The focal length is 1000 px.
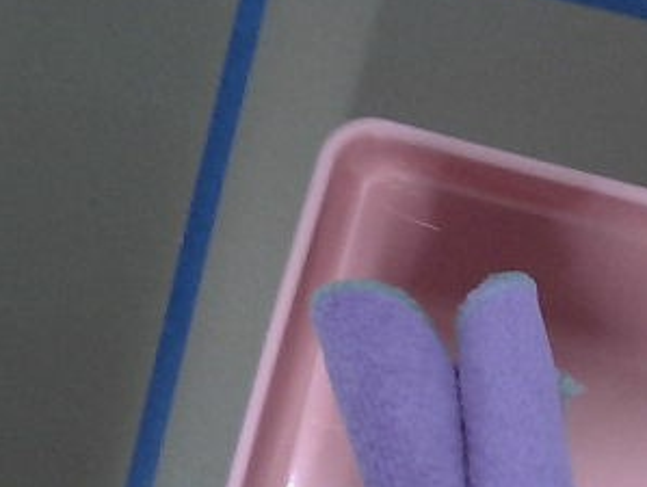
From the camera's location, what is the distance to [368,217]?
1.214 ft

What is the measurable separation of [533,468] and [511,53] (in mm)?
233

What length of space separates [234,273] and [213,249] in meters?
0.01

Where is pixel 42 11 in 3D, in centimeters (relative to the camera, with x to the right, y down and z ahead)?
(-10.2, -8.4, 37.9)

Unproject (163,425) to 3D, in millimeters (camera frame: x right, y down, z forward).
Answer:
(-60, 69, 383)

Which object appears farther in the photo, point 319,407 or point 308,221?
point 319,407

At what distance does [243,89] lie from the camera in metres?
0.38

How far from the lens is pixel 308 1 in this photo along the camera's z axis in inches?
14.65

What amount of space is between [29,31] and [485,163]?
0.20 m

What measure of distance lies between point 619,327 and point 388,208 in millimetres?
97

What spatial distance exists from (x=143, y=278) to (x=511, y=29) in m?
0.17

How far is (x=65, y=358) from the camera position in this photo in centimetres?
38.4

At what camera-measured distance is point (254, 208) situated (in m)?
0.38

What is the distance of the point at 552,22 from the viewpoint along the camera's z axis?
36.7cm

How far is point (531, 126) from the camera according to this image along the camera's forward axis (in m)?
0.37

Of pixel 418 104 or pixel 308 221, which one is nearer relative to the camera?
pixel 308 221

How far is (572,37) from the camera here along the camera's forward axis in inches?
14.43

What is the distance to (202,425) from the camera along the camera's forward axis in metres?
0.38

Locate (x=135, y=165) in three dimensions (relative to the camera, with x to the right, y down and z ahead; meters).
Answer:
(-0.069, -0.029, 0.379)

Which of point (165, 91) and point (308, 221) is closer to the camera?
point (308, 221)

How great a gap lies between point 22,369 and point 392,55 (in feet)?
0.60
